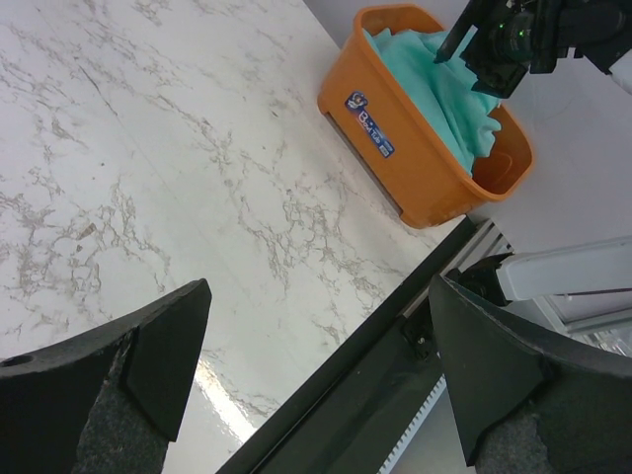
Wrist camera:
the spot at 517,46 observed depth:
43cm
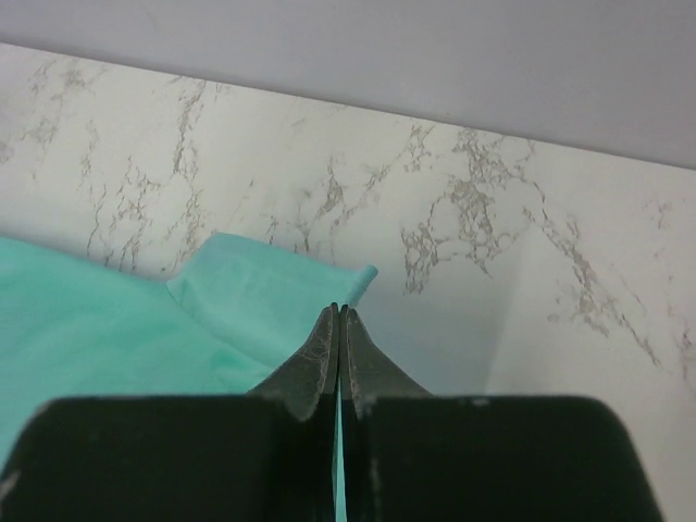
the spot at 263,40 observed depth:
33cm
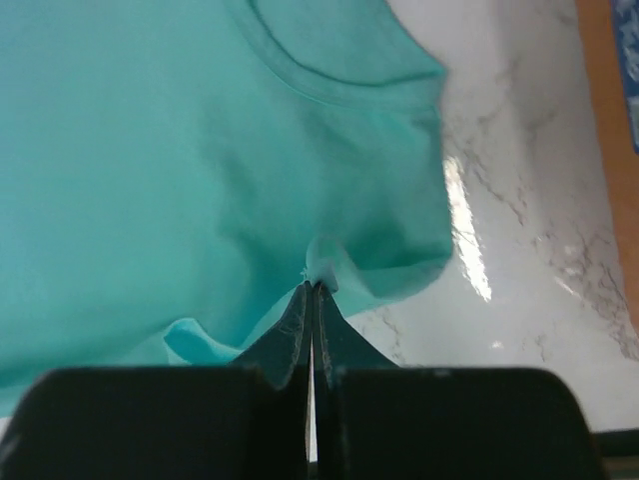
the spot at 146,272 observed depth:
30cm
